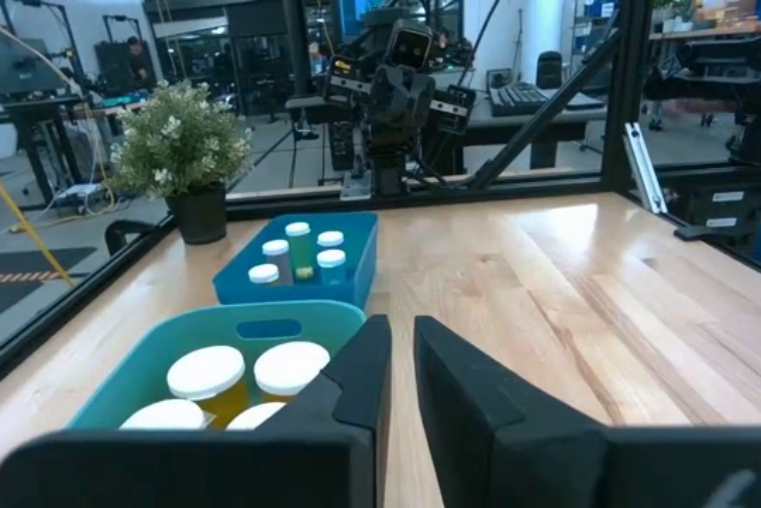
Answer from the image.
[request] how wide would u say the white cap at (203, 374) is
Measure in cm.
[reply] approximately 4.4 cm
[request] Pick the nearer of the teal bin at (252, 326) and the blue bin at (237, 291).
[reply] the teal bin
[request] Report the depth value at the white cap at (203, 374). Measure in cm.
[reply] approximately 26.7 cm
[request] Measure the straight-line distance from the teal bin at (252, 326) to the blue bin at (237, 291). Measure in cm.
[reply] approximately 6.5 cm
